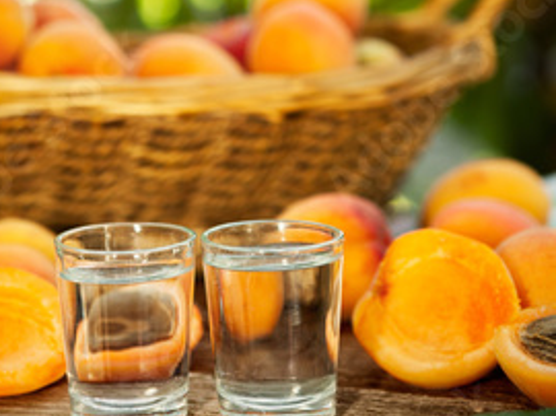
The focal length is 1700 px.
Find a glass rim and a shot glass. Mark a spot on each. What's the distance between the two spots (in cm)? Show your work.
Glass rim: at (124, 252), depth ≈ 51.5 cm
Shot glass: at (126, 324), depth ≈ 51.2 cm
Gap in the image plane ≈ 2.1 cm
Depth gap = 51.5 − 51.2 = 0.3 cm
Distance = √(gap in the image plane² + depth gap²) = √(2.1² + 0.3²) = 2.1 cm
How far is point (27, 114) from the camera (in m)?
0.698
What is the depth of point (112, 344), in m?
0.513
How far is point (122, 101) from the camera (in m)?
0.690
